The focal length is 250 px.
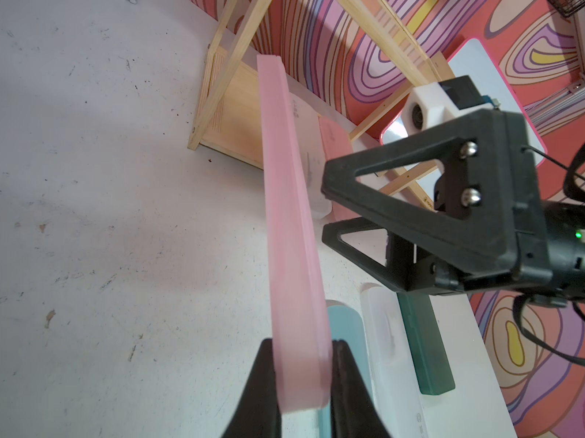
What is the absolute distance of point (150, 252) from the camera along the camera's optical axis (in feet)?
0.764

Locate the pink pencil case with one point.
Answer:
[294, 242]

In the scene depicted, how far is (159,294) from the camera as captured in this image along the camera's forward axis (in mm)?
224

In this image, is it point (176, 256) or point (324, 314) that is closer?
point (324, 314)

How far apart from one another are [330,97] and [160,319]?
0.573 meters

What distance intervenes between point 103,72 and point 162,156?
0.104m

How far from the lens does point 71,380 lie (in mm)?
176

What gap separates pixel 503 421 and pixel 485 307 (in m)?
0.253

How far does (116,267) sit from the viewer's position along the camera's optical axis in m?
0.215

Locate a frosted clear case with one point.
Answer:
(313, 166)

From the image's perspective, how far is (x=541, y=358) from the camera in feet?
1.712

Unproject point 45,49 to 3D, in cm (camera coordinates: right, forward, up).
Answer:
(-23.4, 25.3, 15.2)

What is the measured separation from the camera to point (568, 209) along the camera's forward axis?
0.131 m

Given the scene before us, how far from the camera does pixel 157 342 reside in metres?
0.209

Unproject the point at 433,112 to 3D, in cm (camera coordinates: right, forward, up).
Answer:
(10.1, 16.5, 7.1)

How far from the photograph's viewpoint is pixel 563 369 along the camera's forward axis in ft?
1.604

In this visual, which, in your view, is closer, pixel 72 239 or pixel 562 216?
pixel 562 216

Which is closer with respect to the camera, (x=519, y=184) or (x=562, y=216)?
(x=519, y=184)

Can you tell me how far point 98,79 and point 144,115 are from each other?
5.0cm
